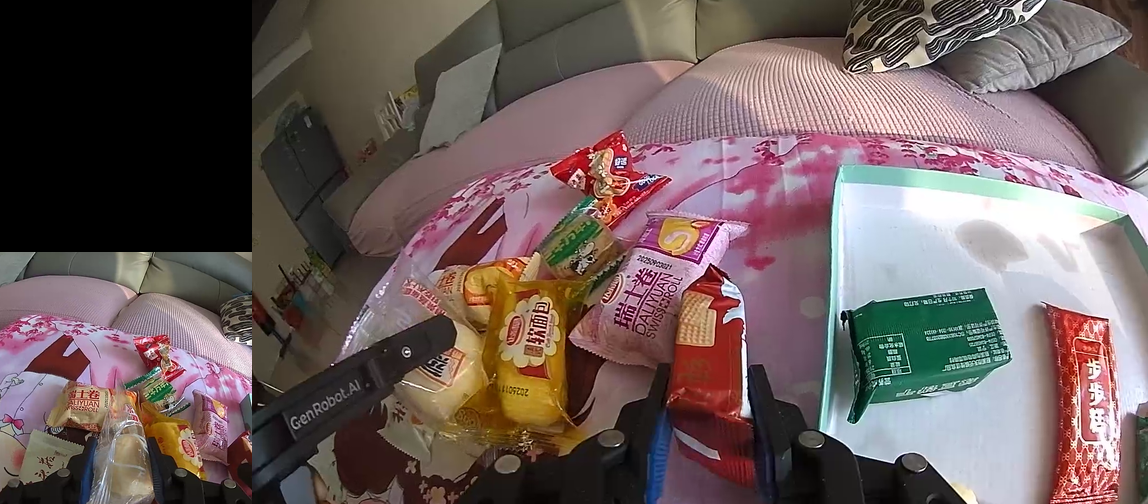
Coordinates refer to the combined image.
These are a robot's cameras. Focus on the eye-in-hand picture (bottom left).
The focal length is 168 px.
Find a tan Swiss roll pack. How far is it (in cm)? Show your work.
Position in the image: (81, 409)
Endpoints: (74, 428), (83, 384)
Span in the image = sqrt((83 - 74)^2 + (428 - 384)^2) = 45 px
Actual span ≈ 4.5 cm
Depth = focal length * actual span / span in the image = 168 * 4.5 / 45 = 16.8 cm
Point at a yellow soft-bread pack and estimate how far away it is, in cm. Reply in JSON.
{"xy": [178, 445], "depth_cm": 13.5}
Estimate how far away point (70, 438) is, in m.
0.172
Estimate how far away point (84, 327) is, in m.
0.321
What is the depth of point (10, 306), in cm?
41.4
